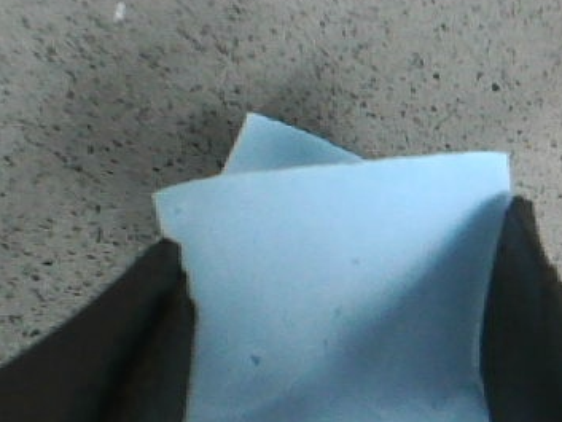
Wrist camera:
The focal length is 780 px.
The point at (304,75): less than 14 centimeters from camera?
No

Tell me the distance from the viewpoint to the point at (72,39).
26.3 centimeters

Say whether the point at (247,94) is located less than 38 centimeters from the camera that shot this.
Yes

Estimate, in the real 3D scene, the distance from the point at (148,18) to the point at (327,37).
6.2 centimeters

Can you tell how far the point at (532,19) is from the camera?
28.3 centimeters

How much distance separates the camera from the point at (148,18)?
26.6 centimeters

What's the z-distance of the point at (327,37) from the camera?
27.3 centimeters

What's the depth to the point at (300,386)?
11.8 centimeters

